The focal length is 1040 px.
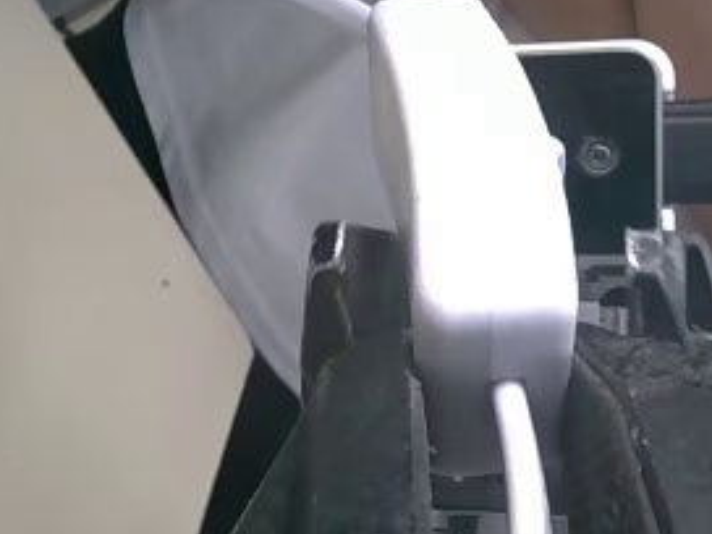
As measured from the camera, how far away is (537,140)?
0.095 m

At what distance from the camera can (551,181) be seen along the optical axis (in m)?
0.092

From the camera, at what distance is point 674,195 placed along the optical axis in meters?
0.203

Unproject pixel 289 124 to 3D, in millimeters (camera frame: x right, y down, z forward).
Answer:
(-42, -91, 661)

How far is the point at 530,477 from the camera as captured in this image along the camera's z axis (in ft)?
0.261

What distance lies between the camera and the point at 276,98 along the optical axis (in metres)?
0.669

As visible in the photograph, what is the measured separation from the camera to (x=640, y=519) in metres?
0.067

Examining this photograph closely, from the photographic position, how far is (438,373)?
0.086m

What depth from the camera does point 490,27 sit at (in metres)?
0.108

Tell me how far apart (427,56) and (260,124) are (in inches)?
22.51

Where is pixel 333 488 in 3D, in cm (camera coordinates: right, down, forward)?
(-0.1, 1.5, 6.8)

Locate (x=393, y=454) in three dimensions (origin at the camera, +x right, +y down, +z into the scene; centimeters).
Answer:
(0.3, 1.3, 7.1)

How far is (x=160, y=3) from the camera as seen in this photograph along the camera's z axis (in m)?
0.711
